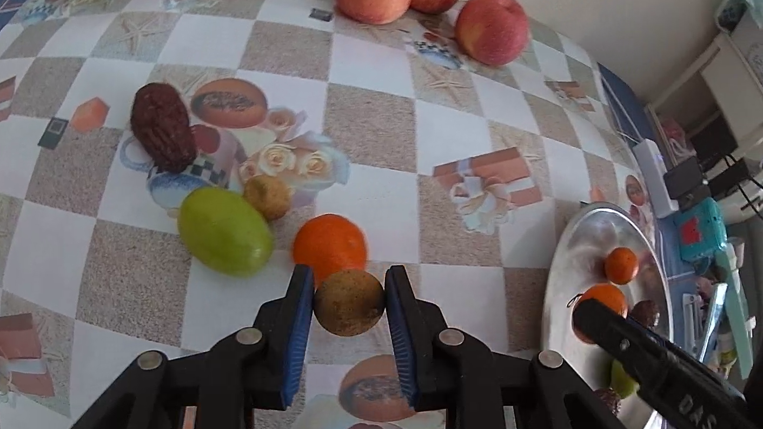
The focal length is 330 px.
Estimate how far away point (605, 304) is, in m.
0.126
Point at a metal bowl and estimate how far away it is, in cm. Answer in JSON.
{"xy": [599, 229], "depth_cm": 23.5}
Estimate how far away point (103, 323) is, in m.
0.132
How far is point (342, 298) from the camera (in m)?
0.114
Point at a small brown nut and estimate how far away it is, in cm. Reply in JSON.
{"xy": [265, 192], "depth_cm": 16.8}
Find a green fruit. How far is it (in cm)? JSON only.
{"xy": [220, 229], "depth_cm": 14.2}
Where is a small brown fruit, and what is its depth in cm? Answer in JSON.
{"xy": [350, 300], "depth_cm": 11.3}
